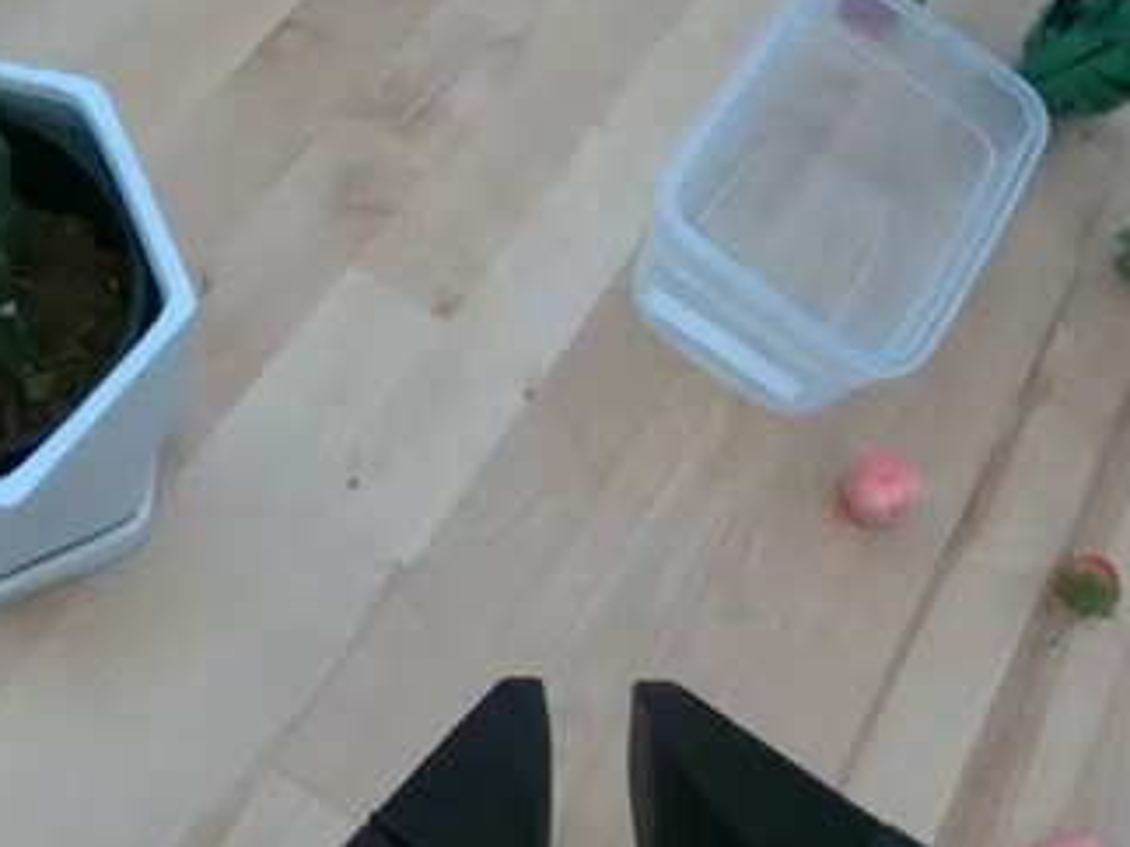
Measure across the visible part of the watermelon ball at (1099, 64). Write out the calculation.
Physical size ≈ 5.1 cm
Edge pixels: (1070, 12), (1121, 104)
Size in pixels = √((1121 − 1070)² + (104 − 12)²) = 105 px
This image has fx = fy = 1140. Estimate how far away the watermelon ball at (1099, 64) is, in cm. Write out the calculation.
Distance = focal length × physical size ÷ size in pixels = 1140 × 5.1 ÷ 105 = 55.4 cm
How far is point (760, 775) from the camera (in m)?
0.084
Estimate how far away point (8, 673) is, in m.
0.395
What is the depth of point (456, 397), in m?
0.463
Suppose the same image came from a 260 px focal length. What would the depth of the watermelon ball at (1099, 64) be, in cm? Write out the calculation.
Distance = focal length × physical size ÷ size in pixels = 260 × 5.1 ÷ 105 = 12.6 cm
